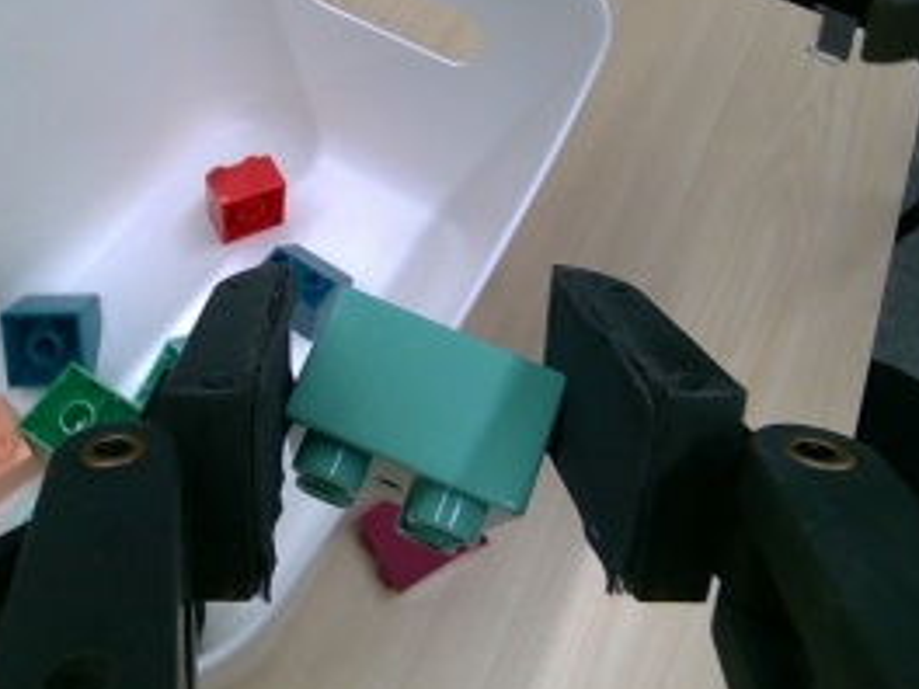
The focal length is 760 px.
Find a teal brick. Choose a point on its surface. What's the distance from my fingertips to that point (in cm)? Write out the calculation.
Where the fingertips would meet: pixel (422, 342), depth ~ 11.4 cm
Teal brick: pixel (422, 398), depth ~ 8.8 cm
Ahead = object depth - fingertip depth = 8.8 - 11.4 = -2.6 cm
Right of the fingertips ~ -0.2 cm
Down from the fingertips ~ 0.5 cm
Straight-line distance = sqrt(ahead**2 + right**2 + down**2) = sqrt((-2.6)**2 + (-0.2)**2 + 0.5**2) = 2.7 cm
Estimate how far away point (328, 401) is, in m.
0.088
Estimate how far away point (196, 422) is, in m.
0.073
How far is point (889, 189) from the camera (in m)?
0.420
